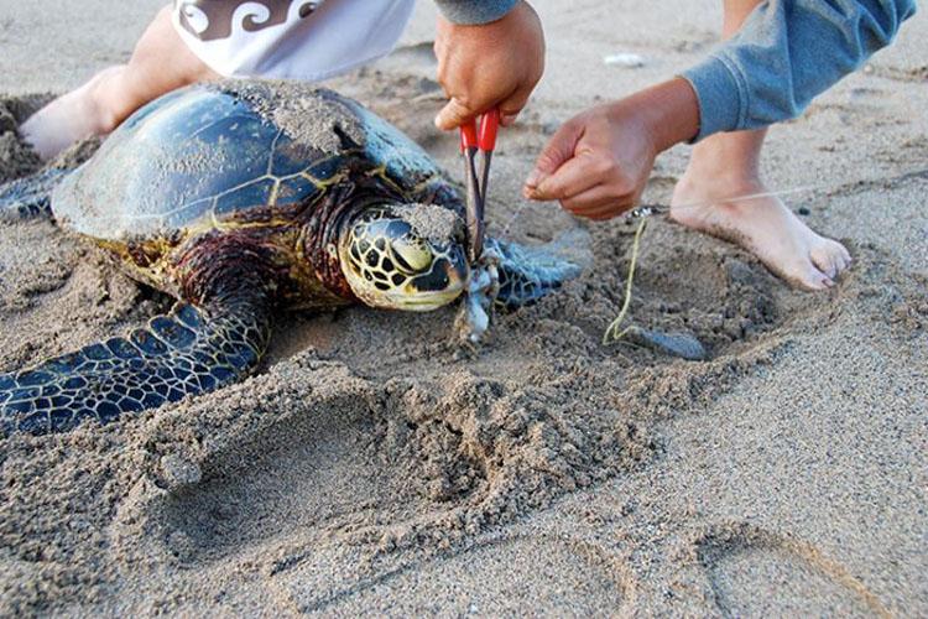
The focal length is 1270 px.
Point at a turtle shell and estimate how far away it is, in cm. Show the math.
Pixel: (230, 160)
Edge pixels: (56, 190), (412, 141)
Apparent size = √((412 − 56)² + (190 − 141)²) = 359 px
Real size ≈ 40.1 cm
Distance from the camera = focal length × real size / apparent size = 1270 × 40.1 / 359 = 141.9 cm
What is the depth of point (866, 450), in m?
1.14
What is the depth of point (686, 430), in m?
1.18
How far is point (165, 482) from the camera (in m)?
1.09
